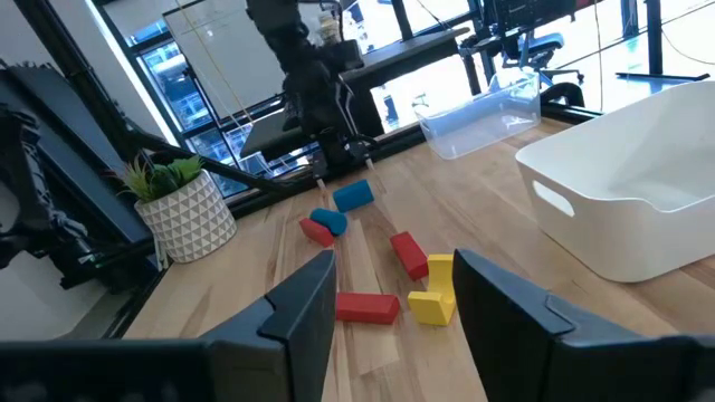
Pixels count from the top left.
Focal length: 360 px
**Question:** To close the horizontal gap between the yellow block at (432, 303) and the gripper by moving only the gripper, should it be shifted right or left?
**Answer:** right

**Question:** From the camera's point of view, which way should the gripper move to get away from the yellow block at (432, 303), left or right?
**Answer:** left

